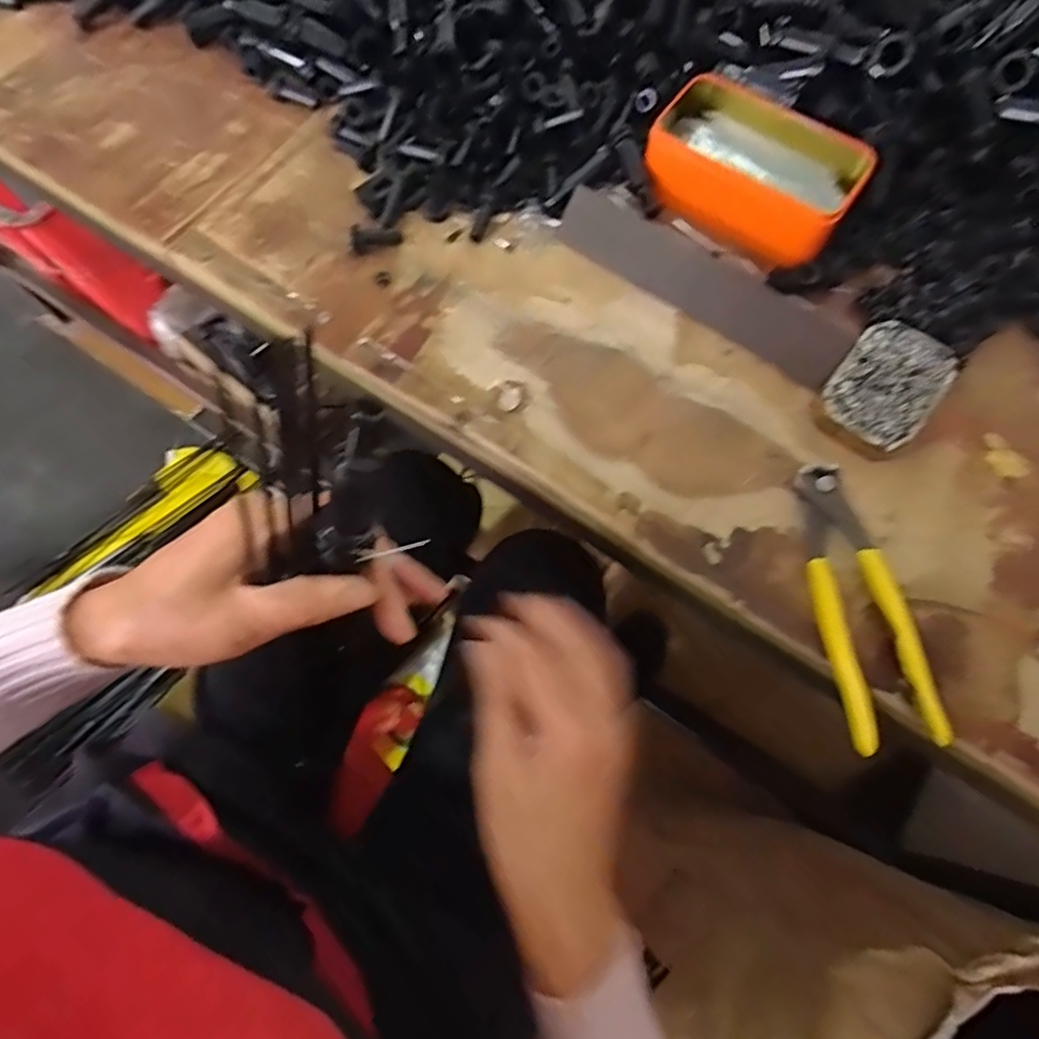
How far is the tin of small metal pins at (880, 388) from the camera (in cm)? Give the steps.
Endpoints: (924, 333), (848, 441)
Physical size ≈ 8.6 cm
Size in the image = √((924 - 848)² + (441 - 333)²) = 132 px
Focal length ≈ 610 px
Depth = focal length × physical size / size in the image = 610 × 8.6 / 132 = 39.7 cm
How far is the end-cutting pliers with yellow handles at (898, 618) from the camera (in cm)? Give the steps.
Endpoints: (793, 478), (878, 737)
Physical size ≈ 16.0 cm
Size in the image = √((878 - 793)² + (737 - 478)²) = 273 px
Depth = focal length × physical size / size in the image = 610 × 16.0 / 273 = 35.8 cm
